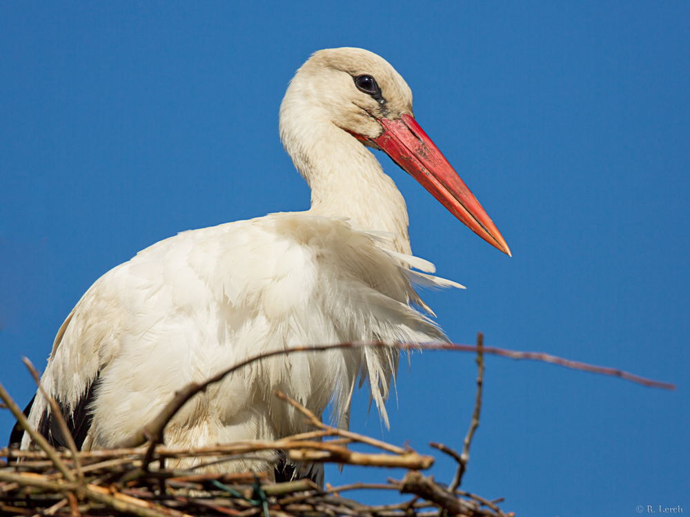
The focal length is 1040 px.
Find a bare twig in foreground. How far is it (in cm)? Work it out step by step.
Pixel: (201, 387)
Opposite edges: (122, 444), (673, 387)
Apparent size = sqrt((673 - 122)**2 + (444 - 387)**2) = 554 px
Real size ~ 47.0 cm
Depth = focal length * real size / apparent size = 1040 * 47.0 / 554 = 88.2 cm
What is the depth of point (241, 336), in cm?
117.6
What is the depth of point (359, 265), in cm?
124.7
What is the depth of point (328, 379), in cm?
122.7
